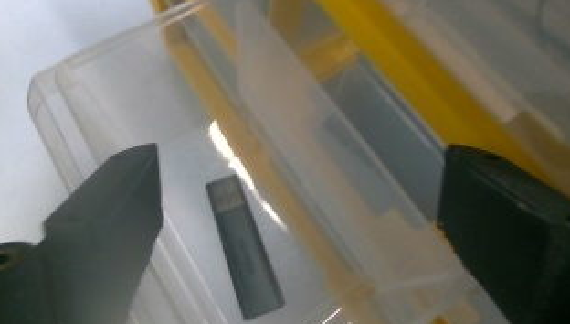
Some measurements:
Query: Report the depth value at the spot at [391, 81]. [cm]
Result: Roughly 11.7 cm
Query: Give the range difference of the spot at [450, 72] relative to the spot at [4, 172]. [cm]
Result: Roughly -18.6 cm
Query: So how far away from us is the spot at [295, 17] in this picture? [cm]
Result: Roughly 18.0 cm
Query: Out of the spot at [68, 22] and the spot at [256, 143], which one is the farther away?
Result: The spot at [68, 22]
